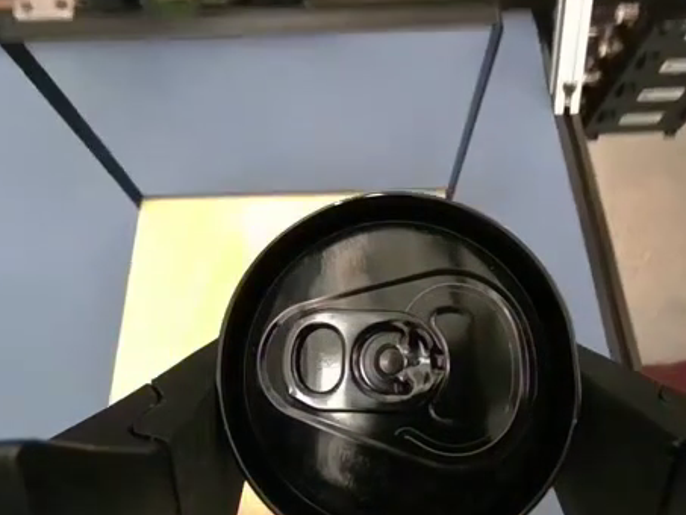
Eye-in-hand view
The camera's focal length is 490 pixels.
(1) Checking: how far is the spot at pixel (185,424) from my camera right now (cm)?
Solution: Looks like 6.4 centimeters.
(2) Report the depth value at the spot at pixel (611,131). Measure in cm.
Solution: 59.6 centimeters from the camera.
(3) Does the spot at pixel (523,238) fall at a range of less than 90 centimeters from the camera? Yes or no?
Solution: Yes
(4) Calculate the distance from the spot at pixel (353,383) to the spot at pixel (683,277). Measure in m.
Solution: Straight line: 1.432 meters.
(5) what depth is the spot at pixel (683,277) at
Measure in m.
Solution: Maybe 1.226 meters.
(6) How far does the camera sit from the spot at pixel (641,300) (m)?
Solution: About 1.211 meters from the camera.
